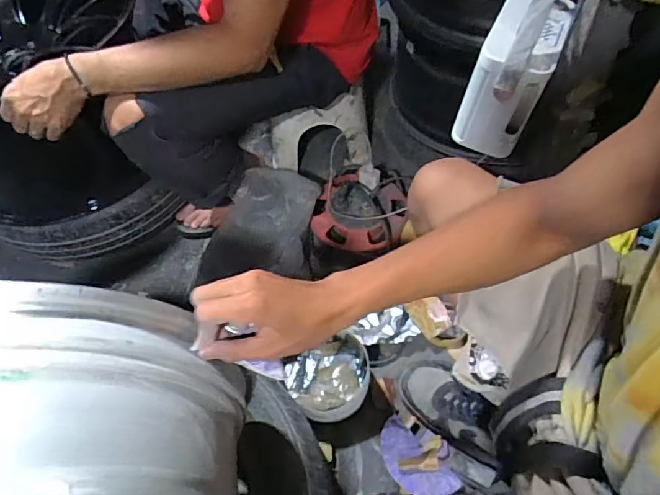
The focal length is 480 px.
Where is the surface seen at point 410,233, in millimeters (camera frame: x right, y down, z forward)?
(155, -27, 919)

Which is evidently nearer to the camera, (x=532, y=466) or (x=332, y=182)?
(x=532, y=466)

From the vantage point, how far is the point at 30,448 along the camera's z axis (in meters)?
0.342

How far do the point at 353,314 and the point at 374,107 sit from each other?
3.208 ft

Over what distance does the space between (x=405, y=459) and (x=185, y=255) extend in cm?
59.1

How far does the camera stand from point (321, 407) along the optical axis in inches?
30.72

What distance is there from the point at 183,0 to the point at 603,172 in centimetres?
98.5

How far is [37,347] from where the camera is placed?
376 mm

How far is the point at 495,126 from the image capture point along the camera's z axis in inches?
27.34

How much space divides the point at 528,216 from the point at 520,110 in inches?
12.58

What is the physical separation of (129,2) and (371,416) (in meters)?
0.844

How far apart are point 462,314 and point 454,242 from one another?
8.92 inches

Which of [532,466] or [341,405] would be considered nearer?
[532,466]

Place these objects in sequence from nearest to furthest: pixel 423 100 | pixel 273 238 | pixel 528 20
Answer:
pixel 528 20 < pixel 273 238 < pixel 423 100

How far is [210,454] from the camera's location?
1.463ft

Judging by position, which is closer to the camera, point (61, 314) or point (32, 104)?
point (61, 314)

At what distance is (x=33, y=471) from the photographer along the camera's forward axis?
33.4 cm

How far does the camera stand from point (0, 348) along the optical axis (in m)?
0.367

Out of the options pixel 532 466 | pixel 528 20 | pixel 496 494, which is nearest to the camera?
pixel 532 466

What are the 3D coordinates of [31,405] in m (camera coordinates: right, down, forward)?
(-0.223, 0.118, 0.357)

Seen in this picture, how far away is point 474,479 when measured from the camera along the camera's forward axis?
73.8 cm

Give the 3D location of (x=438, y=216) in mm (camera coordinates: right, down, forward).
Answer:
(140, -39, 611)

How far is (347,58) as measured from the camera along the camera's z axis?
859mm
